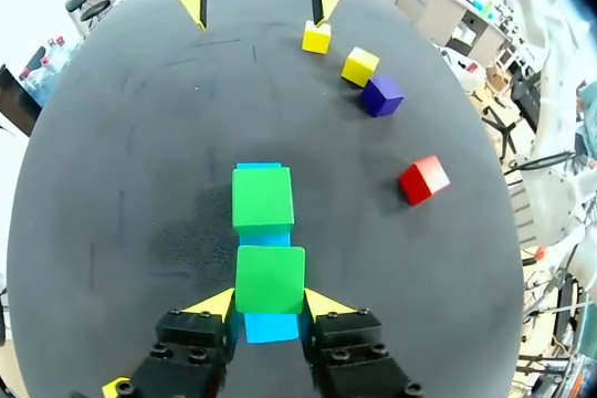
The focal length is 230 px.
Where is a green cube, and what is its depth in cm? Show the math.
Location: (269, 271)
Edge pixels: (236, 279), (304, 280)
Size in the image = √((304 − 236)² + (280 − 279)²) = 68 px
Physical size ≈ 3.0 cm
Depth = focal length × physical size / size in the image = 230 × 3.0 / 68 = 10.1 cm
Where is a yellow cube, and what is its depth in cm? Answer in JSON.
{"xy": [362, 63], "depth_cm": 19.5}
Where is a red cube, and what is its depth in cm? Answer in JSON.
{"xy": [426, 177], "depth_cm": 15.6}
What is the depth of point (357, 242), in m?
0.169
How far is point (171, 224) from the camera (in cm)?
16.9
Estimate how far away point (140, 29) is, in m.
0.265
